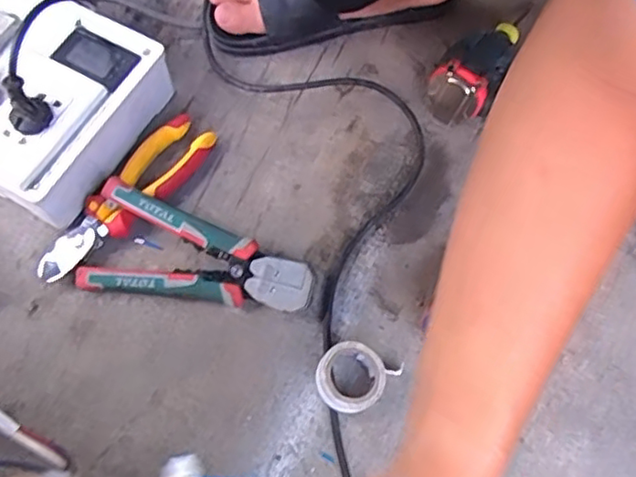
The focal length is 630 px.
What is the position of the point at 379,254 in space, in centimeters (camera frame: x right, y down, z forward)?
(5.7, 1.5, 57.7)

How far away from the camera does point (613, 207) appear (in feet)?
1.023

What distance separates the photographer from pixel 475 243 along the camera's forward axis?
328mm

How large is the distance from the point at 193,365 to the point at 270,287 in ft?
0.313

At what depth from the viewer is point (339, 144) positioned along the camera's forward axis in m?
0.624

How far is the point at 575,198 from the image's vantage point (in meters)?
0.311

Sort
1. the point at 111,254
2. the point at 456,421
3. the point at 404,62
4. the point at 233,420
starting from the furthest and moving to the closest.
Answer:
the point at 404,62 → the point at 111,254 → the point at 233,420 → the point at 456,421

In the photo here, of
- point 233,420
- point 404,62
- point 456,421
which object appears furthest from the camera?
point 404,62

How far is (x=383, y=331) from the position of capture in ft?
1.804

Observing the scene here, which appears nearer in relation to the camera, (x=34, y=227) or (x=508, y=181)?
(x=508, y=181)

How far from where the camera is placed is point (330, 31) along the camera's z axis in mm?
661

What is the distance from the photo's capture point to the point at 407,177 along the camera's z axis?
0.605 m

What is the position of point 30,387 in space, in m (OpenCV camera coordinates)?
(-0.245, 0.127, 0.535)

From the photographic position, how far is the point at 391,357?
53.9cm

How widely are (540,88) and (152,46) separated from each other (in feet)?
1.287

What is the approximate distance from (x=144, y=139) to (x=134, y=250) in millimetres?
111

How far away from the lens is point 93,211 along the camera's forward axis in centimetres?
56.9

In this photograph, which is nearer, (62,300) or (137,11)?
(62,300)

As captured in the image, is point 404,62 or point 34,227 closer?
point 34,227

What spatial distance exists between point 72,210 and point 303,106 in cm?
24.7

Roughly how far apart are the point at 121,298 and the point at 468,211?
34.3cm

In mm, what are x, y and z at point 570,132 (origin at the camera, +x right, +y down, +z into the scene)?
(125, -53, 312)

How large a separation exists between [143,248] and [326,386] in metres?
0.216
